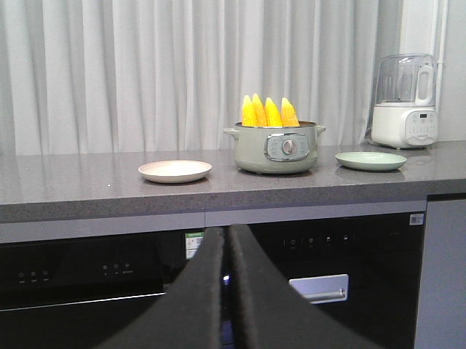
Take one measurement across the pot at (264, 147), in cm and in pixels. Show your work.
True size ~ 22.2 cm
Opposite edges: (235, 148), (316, 147)
Size in pixels = sqrt((316 - 235)**2 + (148 - 147)**2) = 81 px
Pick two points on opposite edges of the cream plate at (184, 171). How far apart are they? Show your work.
True size ~ 18.8 cm
Opposite edges: (139, 171), (209, 171)
Size in pixels = 209 - 139 = 70 px
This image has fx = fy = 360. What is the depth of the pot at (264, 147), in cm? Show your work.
Depth = focal length * true size / size in pixels = 360 * 22.2 / 81 = 98.7 cm
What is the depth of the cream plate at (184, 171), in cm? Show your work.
Depth = focal length * true size / size in pixels = 360 * 18.8 / 70 = 96.7 cm
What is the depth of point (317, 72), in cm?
145.9
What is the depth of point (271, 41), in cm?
142.7
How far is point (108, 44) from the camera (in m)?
1.340
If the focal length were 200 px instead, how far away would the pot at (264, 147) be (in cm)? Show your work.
Depth = focal length * true size / size in pixels = 200 * 22.2 / 81 = 54.8 cm
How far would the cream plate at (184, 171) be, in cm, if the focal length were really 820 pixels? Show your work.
Depth = focal length * true size / size in pixels = 820 * 18.8 / 70 = 220.2 cm
